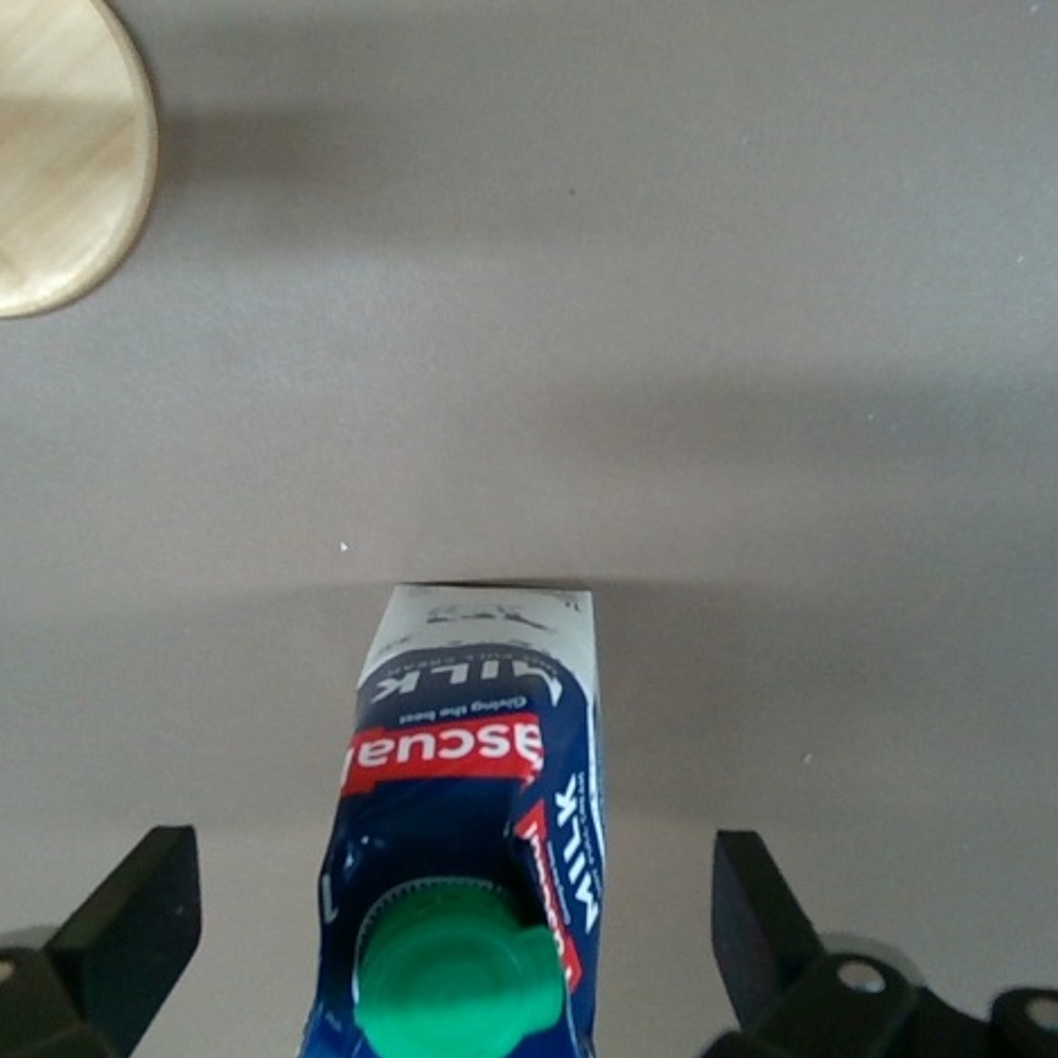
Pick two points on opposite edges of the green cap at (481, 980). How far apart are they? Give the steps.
Actual span: about 3.5 cm
Endpoints: (355, 980), (562, 980)
Span in pixels = 562 - 355 = 207 px
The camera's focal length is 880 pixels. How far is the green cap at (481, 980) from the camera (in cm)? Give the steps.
Depth = focal length * actual span / span in pixels = 880 * 3.5 / 207 = 14.9 cm
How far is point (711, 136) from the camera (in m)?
0.294
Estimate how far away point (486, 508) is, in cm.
32.5
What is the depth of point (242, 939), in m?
0.370
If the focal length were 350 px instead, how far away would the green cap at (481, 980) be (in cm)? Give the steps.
Depth = focal length * actual span / span in pixels = 350 * 3.5 / 207 = 5.9 cm
